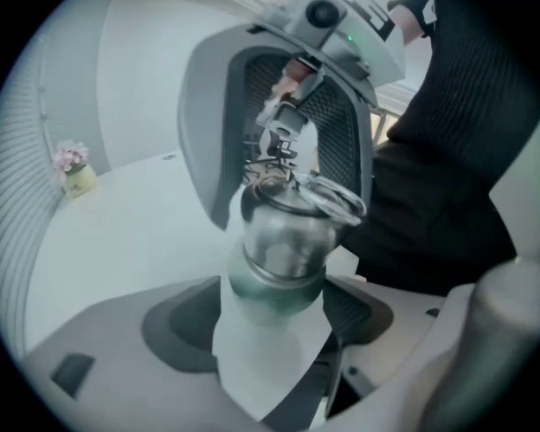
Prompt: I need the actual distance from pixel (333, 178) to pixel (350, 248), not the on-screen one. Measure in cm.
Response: roughly 17.8 cm

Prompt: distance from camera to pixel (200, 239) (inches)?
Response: The depth is 7.8 in.

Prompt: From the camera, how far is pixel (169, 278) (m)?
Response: Estimated at 0.142 m.

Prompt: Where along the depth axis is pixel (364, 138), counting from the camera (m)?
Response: 0.075 m, roughly.

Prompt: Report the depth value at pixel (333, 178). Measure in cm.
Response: That's 9.4 cm.

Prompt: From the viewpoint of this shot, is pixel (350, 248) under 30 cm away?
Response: yes

